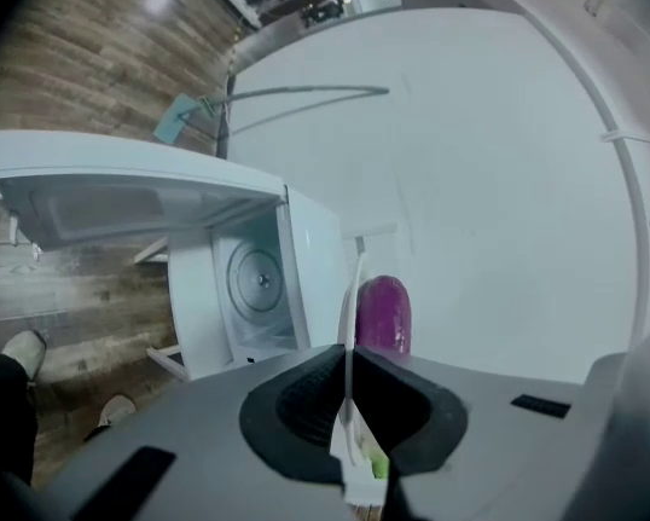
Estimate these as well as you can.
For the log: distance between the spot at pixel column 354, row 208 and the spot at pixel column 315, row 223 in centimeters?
25.3 centimeters
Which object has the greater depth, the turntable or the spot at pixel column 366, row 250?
the spot at pixel column 366, row 250
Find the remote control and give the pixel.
I can't spot any remote control.
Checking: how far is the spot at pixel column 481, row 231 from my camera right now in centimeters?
45.8 centimeters
